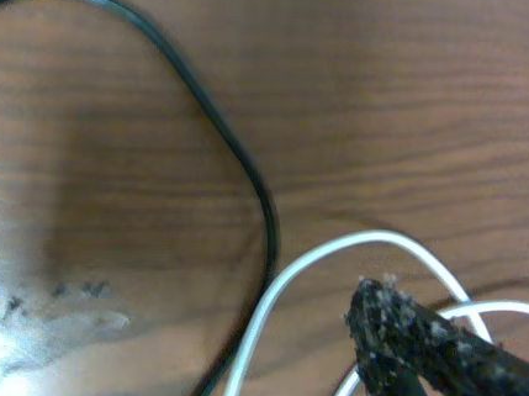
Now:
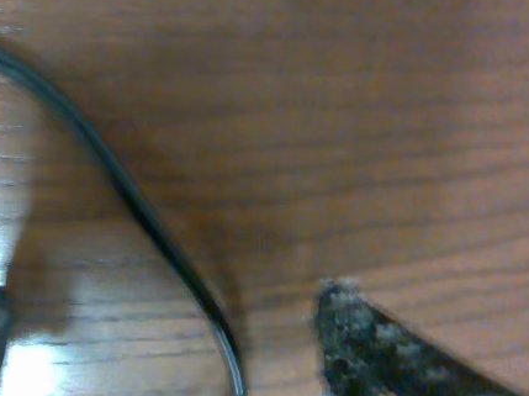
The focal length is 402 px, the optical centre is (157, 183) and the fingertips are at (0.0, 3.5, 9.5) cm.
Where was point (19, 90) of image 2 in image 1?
[131, 32]
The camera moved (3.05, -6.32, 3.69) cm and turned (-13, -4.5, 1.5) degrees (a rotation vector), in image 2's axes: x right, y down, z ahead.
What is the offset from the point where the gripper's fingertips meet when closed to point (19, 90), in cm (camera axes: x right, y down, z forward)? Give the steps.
Same point in image 1: (131, 32)
Lens distortion: small
Without the rotation = (131, 32) rotated by (13, 4.5, -1.5) degrees = (156, -83)
Disparity in y = -83 - 90 = -173 px
Pixels from centre = -83 - 183 = -266 px
Depth = (focal length * move down - pixels from centre * move ahead) / disparity = (402 * (-6.32) - (-266) * 3.69) / (-173) = (-2540.64 - (-981.54)) / (-173) = -1559.1 / (-173) = 9.0 cm
Right of the camera = (x - centre x) * depth / focal length = (19 - 157) * 9.0 / 402 = -3.1 cm
Down from the camera = (y - centre y) * depth / focal length = (90 - 183) * 9.0 / 402 = -2.1 cm
Offset = (right, down, depth) - fingertips = (-3.1, -2.1, 9.0) - (0.0, 3.5, 9.5) = (-3.1, -5.6, -0.5) cm
If I closed now, would that point be between the fingertips? no
